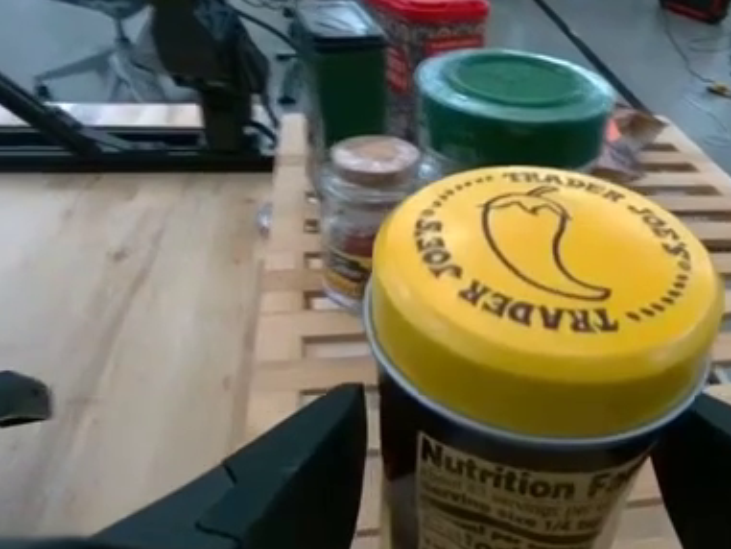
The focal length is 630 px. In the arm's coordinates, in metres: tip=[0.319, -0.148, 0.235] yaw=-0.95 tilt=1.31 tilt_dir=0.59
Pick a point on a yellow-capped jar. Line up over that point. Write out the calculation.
Yellow-capped jar: pixel (543, 331)
Going straight down, the gripper lands at: (502, 416)
Offset right in the picture ≈ -0.002 m
Offset up in the picture ≈ -0.020 m (measured in the arm's xy plane; from this camera angle, the point appears above the landing spot)
Picture right, in the arm's axes = (cos(yaw), sin(yaw)) = (cos(-0.95), sin(-0.95)) = (0.582, -0.813)
Picture up, in the arm's axes = (-sin(yaw), cos(yaw)) = (0.813, 0.582)
Move = offset right × picture right + offset up × picture up = -0.002 × (0.582, -0.813) + (-0.020) × (0.813, 0.582) = (-0.017, -0.010) m
Target = tip + move = (0.319, -0.148) + (-0.017, -0.010) = (0.302, -0.158) m
Distance to move = √((-0.017)² + (-0.010)²) = 0.01972 m
Lined up already (within 0.02 m)? 0.01972 < 0.02, so yes
